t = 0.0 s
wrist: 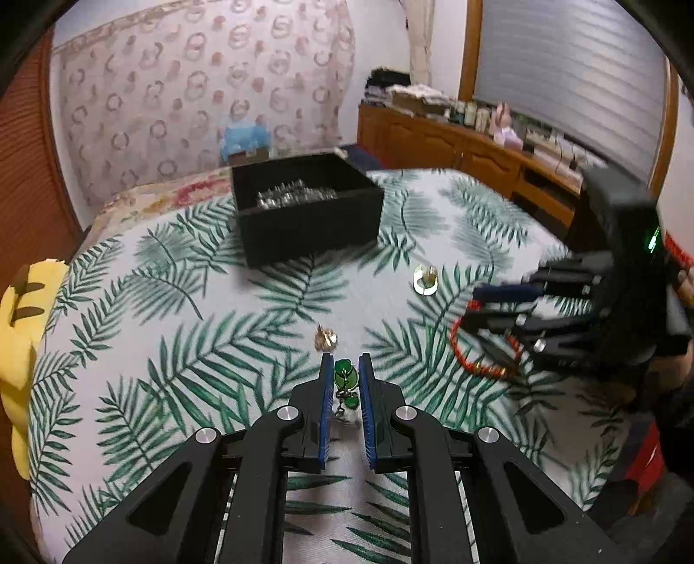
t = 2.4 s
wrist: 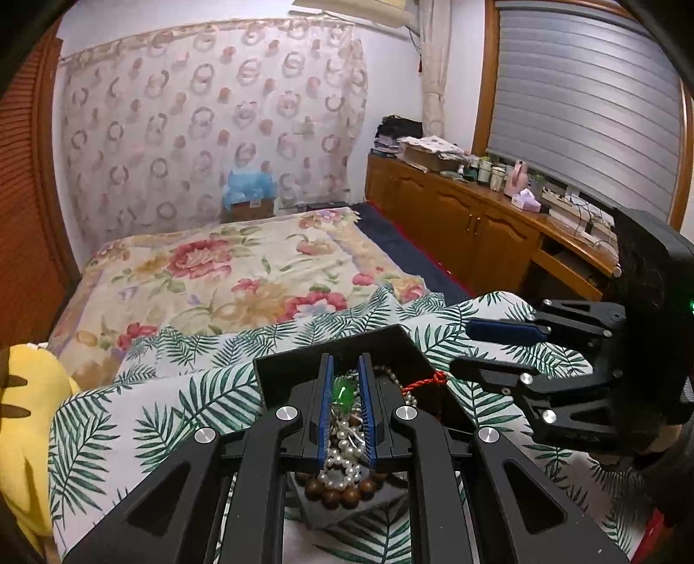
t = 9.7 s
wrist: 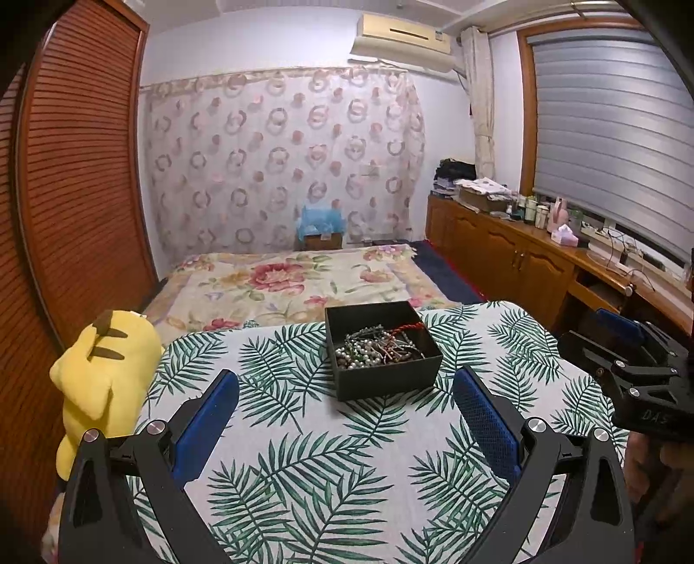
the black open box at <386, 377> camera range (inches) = 11.5
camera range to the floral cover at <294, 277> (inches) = 48.0
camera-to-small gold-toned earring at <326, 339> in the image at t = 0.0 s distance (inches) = 6.9
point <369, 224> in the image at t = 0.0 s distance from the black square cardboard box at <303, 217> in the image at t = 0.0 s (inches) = 2.5
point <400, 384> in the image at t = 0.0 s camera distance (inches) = 6.2
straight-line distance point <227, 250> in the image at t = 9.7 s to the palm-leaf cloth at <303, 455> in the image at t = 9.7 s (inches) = 82.6
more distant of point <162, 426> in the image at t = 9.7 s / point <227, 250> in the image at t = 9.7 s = point <227, 250> in the image at t = 9.7 s
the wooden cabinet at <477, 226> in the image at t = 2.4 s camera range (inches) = 51.1
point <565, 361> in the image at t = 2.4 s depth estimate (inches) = 10.7
